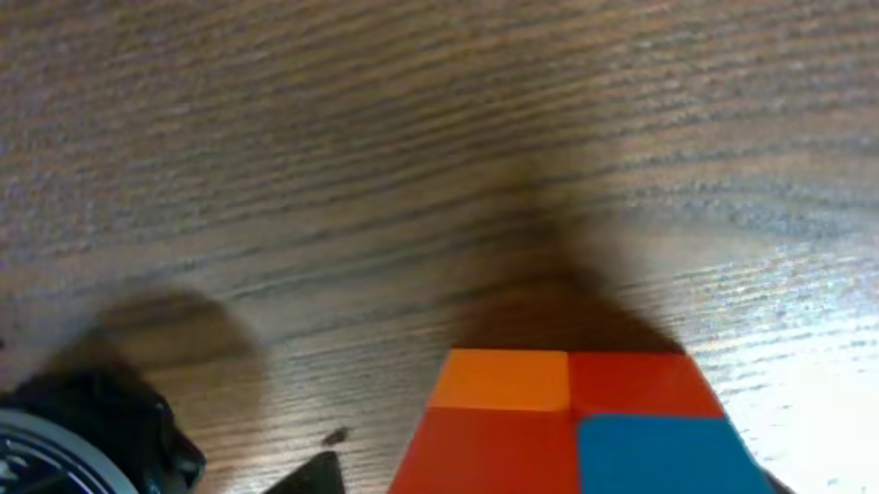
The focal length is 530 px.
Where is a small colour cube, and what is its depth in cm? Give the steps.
Pixel: (579, 477)
Edges: (401, 464), (757, 464)
Span in pixels = 757 − 401 = 356 px
Actual span ≈ 4.8 cm
Depth = focal length × actual span ÷ span in pixels = 530 × 4.8 ÷ 356 = 7.1 cm
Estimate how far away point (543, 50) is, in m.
0.092
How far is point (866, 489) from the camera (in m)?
0.111
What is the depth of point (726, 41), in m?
0.089
